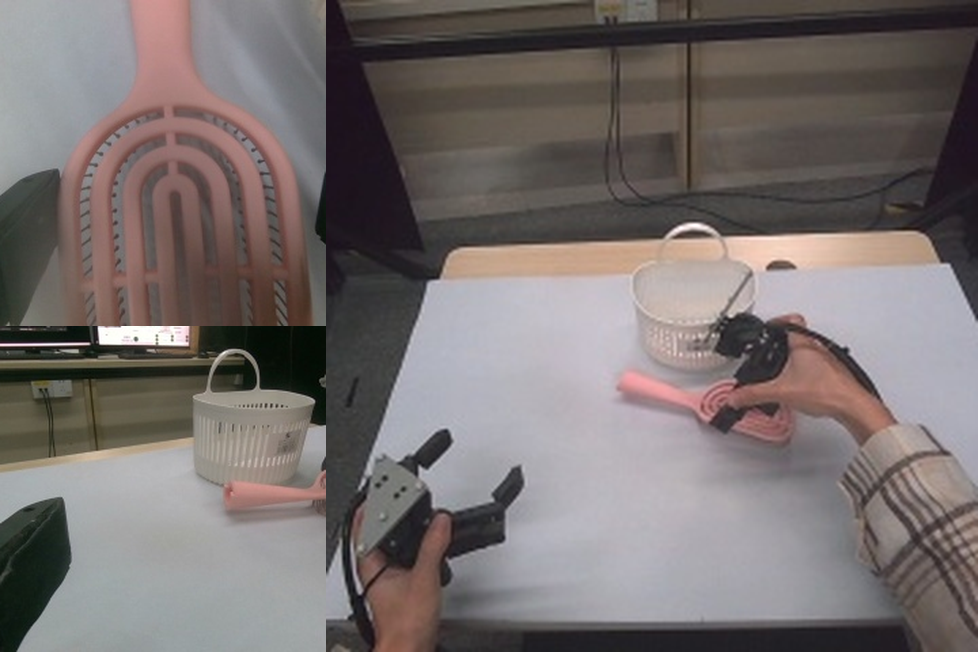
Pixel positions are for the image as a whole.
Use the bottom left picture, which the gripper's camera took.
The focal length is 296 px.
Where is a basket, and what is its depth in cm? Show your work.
Pixel: (250, 435)
Edges: (193, 407), (305, 436)
Apparent size = √((305 − 193)² + (436 − 407)²) = 116 px
True size ≈ 14.2 cm
Depth = focal length × true size / apparent size = 296 × 14.2 / 116 = 36.2 cm
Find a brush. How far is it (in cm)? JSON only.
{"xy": [298, 492], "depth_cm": 30.6}
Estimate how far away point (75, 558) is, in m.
0.247
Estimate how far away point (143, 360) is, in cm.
144.4
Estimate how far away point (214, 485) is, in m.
0.373
